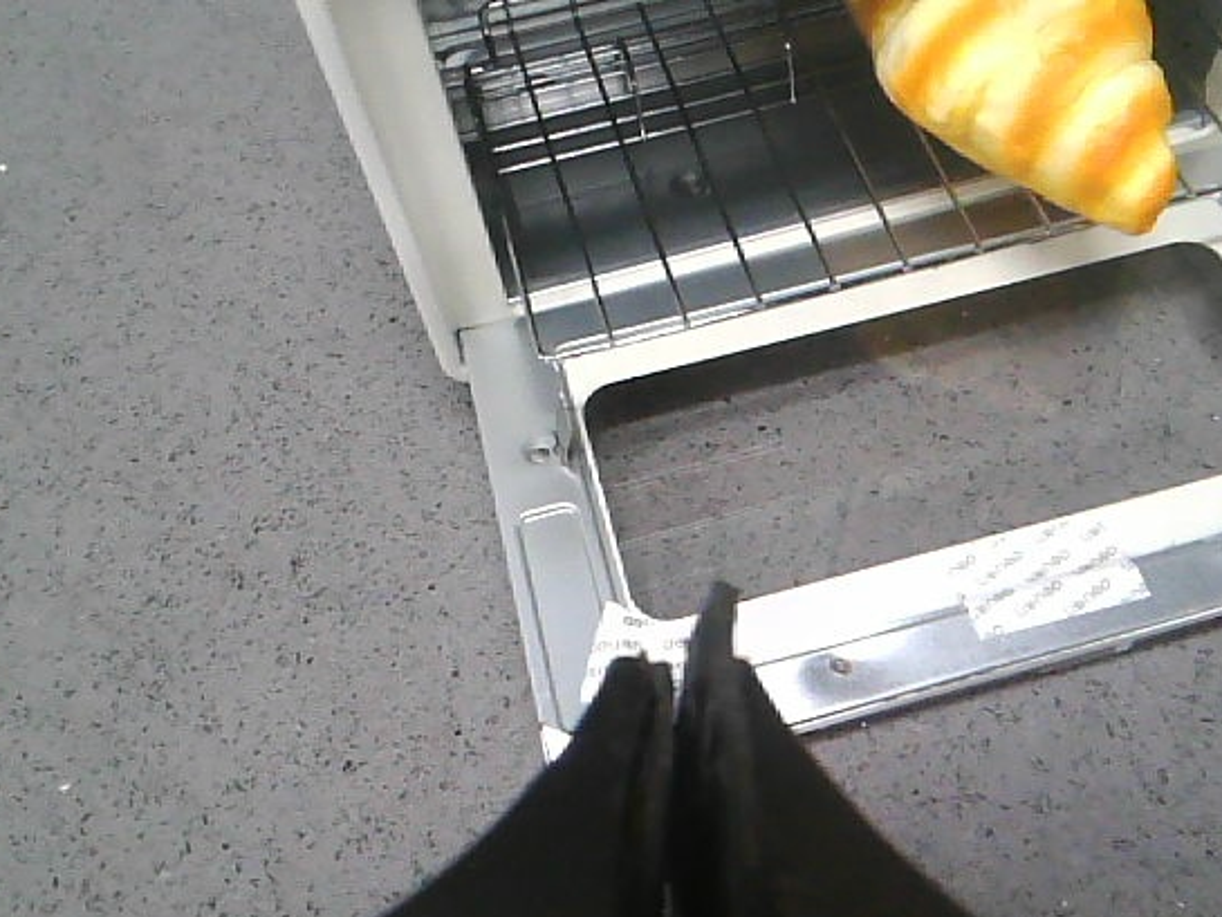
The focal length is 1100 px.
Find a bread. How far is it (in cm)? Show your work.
Pixel: (1028, 95)
Opposite edges: (906, 117), (1171, 117)
Span in the image = 1171 - 906 = 265 px
Real span ≈ 7.5 cm
Distance from the camera = focal length * real span / span in the image = 1100 * 7.5 / 265 = 31.1 cm
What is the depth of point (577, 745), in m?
0.099
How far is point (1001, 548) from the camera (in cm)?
31.9
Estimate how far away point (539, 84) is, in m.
0.436
